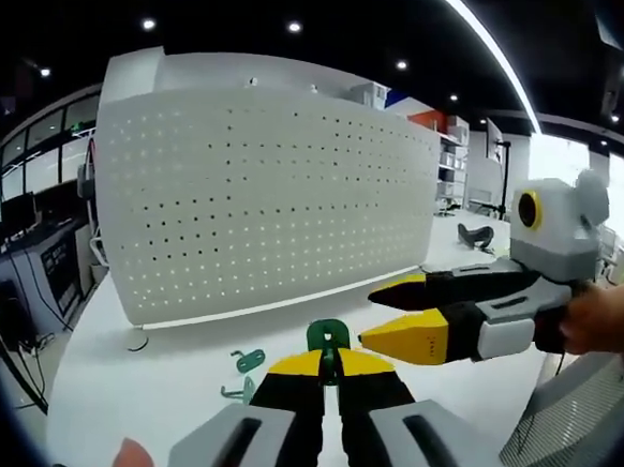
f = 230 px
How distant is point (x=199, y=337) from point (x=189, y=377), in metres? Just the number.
0.084
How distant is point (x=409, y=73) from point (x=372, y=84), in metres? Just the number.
1.131
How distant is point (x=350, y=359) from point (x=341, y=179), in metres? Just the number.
0.343
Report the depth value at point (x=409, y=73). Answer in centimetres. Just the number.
281.3
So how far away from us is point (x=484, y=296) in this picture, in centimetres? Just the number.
13.0
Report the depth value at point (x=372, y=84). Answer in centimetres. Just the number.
243.4
